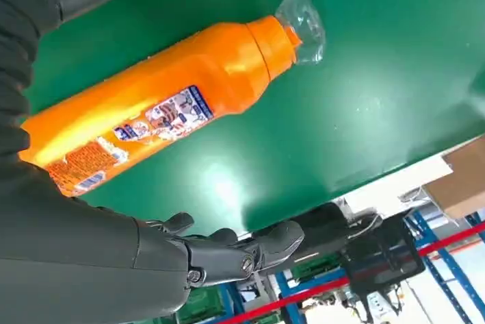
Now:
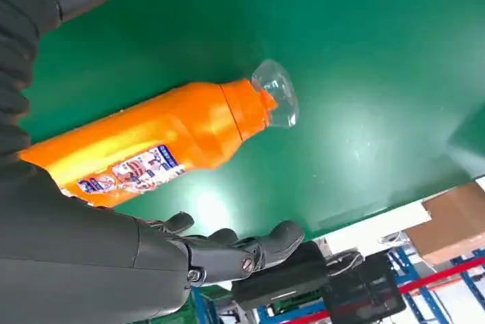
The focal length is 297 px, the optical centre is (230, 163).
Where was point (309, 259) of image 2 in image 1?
[331, 219]
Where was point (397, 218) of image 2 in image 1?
[417, 173]
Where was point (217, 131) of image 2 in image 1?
[247, 69]
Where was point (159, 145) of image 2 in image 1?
[190, 86]
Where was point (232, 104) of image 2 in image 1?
[260, 42]
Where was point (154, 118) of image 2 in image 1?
[183, 61]
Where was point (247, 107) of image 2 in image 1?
[274, 43]
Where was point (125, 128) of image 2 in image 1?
[155, 73]
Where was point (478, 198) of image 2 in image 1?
out of view
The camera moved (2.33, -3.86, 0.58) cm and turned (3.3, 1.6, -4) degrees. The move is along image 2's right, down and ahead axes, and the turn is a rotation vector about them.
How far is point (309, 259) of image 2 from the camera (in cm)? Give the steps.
Same point in image 1: (331, 219)
Lens distortion: small
Corrected for the turn = (331, 219) rotated by (-3.3, -1.6, 4) degrees = (318, 243)
Parallax in y = 243 - 259 = -16 px
Pixels from centre = 243 - 163 = 80 px
Depth = (focal length * move down - pixels from centre * move ahead) / parallax = (297 * (-3.86) - 80 * 0.58) / (-16) = (-1146.42 - 46.4) / (-16) = -1192.82 / (-16) = 74.6 cm
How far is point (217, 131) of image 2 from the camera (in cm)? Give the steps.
Same point in image 1: (247, 69)
Lens distortion: small
Corrected for the turn = (247, 69) rotated by (-3.3, -1.6, 4) degrees = (244, 89)
Parallax in y = 89 - 131 = -42 px
Pixels from centre = 89 - 163 = -74 px
Depth = (focal length * move down - pixels from centre * move ahead) / parallax = (297 * (-3.86) - (-74) * 0.58) / (-42) = (-1146.42 - (-42.92)) / (-42) = -1103.5 / (-42) = 26.3 cm
